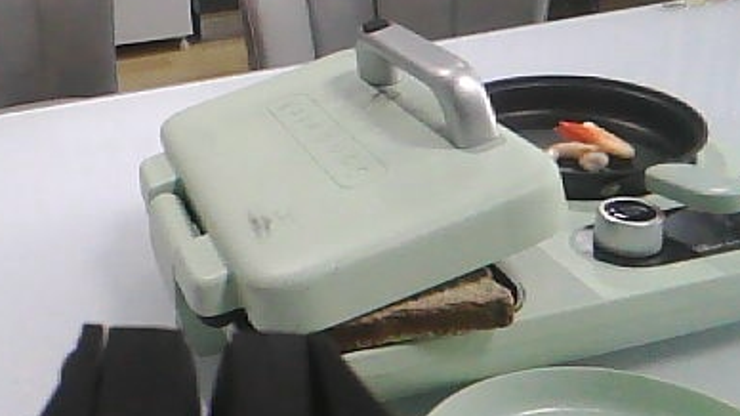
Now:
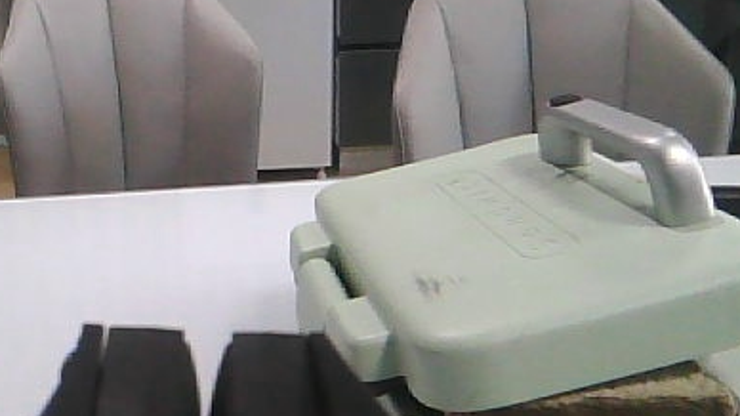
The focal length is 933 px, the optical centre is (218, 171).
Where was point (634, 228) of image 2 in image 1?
[432, 151]
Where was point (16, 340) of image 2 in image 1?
out of view
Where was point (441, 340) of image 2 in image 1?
[271, 278]
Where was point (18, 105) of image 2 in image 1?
out of view
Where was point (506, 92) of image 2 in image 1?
out of view
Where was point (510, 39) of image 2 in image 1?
out of view
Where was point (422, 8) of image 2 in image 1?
out of view
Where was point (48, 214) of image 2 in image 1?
out of view
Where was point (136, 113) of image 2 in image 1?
out of view
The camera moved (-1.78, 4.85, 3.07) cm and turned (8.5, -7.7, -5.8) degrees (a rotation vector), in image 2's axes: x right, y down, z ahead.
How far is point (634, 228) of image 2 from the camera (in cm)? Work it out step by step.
Match in image 1: (432, 151)
Lens distortion: small
Without the rotation = (432, 151) rotated by (-8.5, 7.7, 5.8) degrees = (566, 322)
Disparity in y = 322 - 228 = 94 px
Pixels from centre = 322 - 171 = 151 px
Depth = (focal length * move down - pixels from centre * move ahead) / disparity = (933 * 4.85 - 151 * 3.07) / 94 = (4525.05 - 463.57) / 94 = 4061.48 / 94 = 43.2 cm
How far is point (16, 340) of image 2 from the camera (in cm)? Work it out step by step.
Match in image 1: out of view, so can't triangulate
Estimated depth ≈ 61.6 cm
